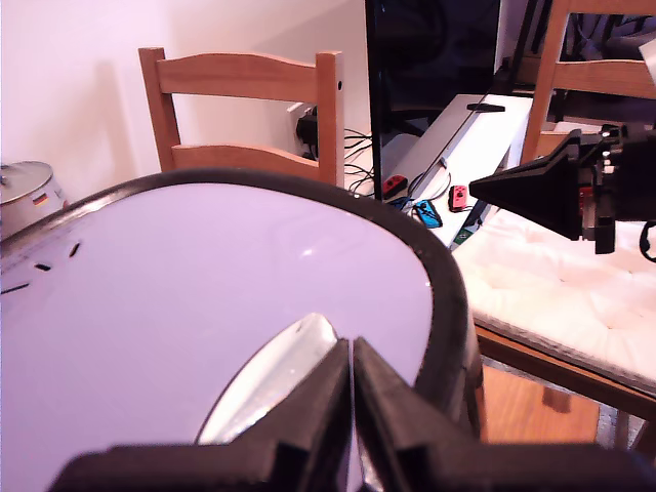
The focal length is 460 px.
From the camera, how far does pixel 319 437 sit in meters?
0.083

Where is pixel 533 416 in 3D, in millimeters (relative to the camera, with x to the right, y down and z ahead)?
(137, 118, 318)

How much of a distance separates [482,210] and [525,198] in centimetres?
70.8

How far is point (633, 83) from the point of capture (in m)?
0.789

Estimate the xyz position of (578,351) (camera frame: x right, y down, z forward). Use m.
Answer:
(0.337, 0.147, 0.638)

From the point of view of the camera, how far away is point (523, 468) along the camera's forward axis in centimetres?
5.3

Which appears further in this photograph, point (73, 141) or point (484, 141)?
point (484, 141)

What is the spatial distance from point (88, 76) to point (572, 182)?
0.642 meters

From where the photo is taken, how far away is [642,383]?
58.8cm

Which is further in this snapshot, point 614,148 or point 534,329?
point 534,329

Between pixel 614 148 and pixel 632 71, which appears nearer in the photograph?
pixel 614 148

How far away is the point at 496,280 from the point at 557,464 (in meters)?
0.769

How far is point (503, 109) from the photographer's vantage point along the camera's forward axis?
4.681ft

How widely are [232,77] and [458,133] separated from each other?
2.817ft

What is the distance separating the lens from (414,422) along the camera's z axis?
8.5cm

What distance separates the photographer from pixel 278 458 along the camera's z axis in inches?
2.28

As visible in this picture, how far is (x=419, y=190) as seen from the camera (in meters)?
1.079
